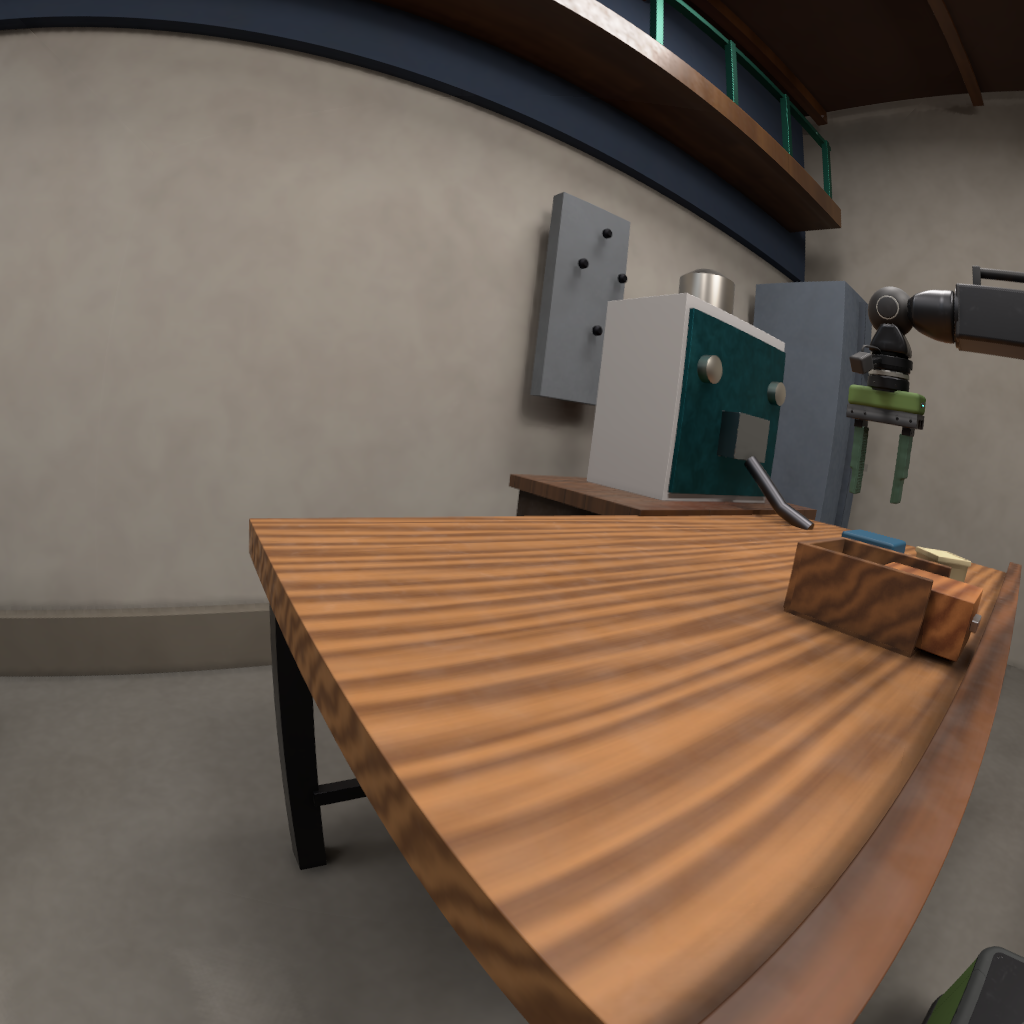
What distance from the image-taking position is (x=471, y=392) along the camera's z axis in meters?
2.344

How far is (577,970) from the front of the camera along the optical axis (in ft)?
0.574

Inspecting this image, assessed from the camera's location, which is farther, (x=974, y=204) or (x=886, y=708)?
(x=974, y=204)

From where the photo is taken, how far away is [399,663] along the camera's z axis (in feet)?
1.533

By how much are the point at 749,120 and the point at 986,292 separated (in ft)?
9.355

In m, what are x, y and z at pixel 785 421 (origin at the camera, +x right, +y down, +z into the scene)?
(1.808, -0.598, 3.160)

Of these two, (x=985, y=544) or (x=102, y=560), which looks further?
(x=985, y=544)

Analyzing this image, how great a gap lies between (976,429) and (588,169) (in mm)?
3177

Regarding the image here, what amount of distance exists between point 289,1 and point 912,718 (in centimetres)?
283.5

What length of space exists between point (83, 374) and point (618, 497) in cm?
195.6

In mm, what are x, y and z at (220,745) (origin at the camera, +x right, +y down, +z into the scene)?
(-930, 745, 1406)

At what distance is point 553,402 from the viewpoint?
2.610m

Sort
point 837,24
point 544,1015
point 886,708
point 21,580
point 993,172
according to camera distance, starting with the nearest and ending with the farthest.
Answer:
1. point 544,1015
2. point 886,708
3. point 21,580
4. point 837,24
5. point 993,172

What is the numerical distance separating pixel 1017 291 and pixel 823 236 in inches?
172.23

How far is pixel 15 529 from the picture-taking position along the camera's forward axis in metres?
1.357

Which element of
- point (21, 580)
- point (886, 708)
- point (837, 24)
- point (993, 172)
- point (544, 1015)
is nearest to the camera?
point (544, 1015)

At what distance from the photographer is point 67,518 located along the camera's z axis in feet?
4.860

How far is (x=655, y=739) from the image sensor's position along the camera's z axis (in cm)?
38.3

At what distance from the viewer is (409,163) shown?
1.918 meters

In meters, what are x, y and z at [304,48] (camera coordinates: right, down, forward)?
(-0.858, -1.917, 1.483)

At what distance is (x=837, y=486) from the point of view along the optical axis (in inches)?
120.26

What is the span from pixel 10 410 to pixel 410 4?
232.6 centimetres

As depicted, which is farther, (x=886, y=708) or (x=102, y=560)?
(x=102, y=560)
